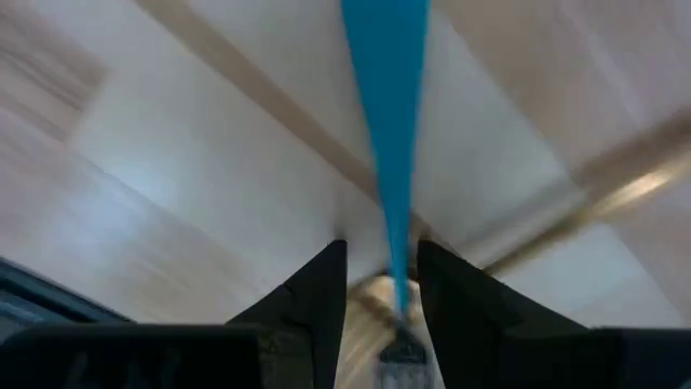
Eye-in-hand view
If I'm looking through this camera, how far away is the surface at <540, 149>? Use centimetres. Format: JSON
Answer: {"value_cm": 9.0}
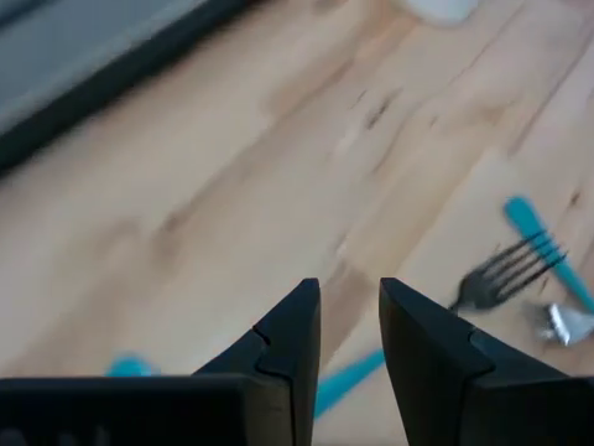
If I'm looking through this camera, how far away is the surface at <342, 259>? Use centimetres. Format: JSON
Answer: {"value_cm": 25.1}
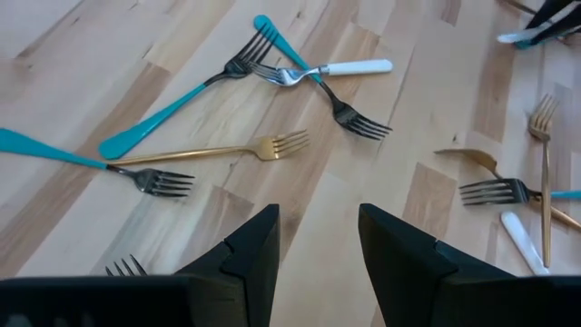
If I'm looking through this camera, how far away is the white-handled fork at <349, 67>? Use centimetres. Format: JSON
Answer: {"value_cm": 32.8}
